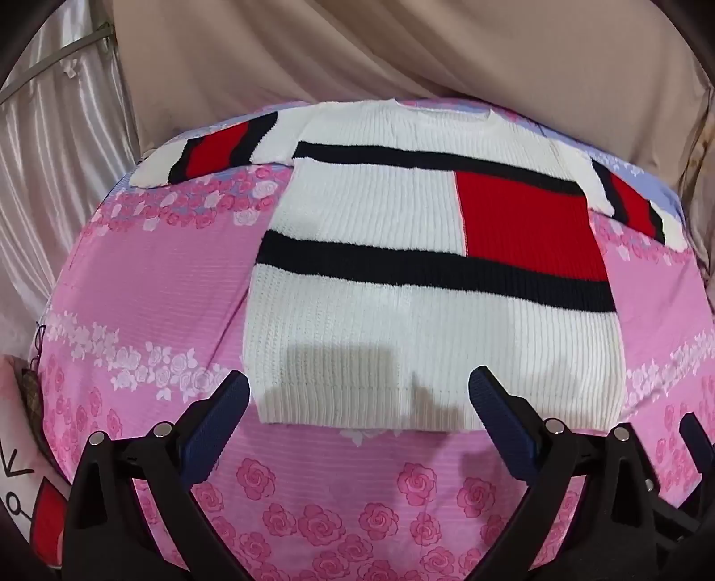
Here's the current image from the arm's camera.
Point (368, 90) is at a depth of 48.6 cm.
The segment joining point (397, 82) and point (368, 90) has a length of 6.8 cm.
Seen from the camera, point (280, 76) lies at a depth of 44.7 cm.
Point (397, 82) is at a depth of 45.6 cm.
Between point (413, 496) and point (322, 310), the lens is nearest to point (413, 496).
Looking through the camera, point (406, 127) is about 38.9 cm away.
